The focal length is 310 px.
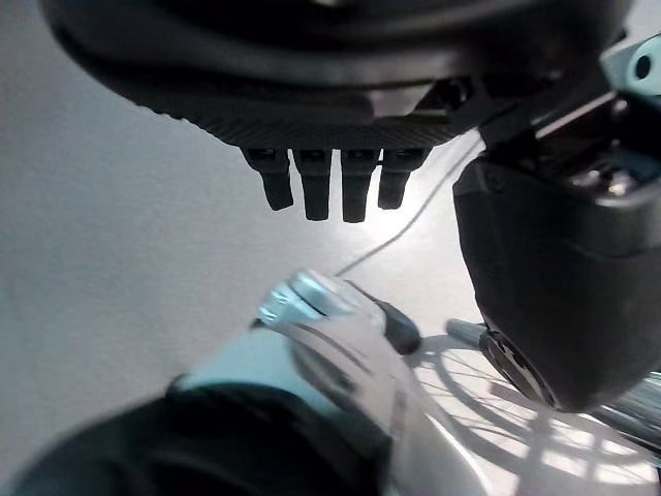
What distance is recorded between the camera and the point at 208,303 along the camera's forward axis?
0.588m

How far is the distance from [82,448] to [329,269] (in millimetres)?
494

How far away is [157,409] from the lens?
107mm

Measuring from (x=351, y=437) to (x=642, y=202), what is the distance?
115mm

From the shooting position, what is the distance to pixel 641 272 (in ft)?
0.304

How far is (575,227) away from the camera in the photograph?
0.090 metres

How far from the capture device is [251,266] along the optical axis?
0.594 meters

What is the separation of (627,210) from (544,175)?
22 millimetres

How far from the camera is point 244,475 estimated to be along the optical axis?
0.090 meters

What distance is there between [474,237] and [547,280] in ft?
0.101

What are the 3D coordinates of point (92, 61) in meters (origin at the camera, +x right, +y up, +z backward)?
(-0.039, 0.030, -0.048)

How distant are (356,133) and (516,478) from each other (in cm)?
67.1

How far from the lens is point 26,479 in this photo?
0.293 feet

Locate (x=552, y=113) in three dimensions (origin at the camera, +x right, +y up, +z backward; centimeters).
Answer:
(5.8, 4.1, -8.7)

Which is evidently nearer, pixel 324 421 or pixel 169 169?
pixel 324 421

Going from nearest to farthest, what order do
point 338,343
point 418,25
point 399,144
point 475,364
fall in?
point 418,25 < point 399,144 < point 338,343 < point 475,364

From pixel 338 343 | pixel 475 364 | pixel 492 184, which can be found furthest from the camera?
pixel 475 364

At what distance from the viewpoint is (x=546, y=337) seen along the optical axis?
0.126 metres

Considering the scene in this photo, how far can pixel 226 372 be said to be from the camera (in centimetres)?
12.2

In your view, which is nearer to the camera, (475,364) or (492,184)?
(492,184)

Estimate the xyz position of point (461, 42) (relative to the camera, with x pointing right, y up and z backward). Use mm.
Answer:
(17, 33, -47)

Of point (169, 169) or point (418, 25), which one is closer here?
point (418, 25)

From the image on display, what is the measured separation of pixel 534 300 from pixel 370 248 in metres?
0.471
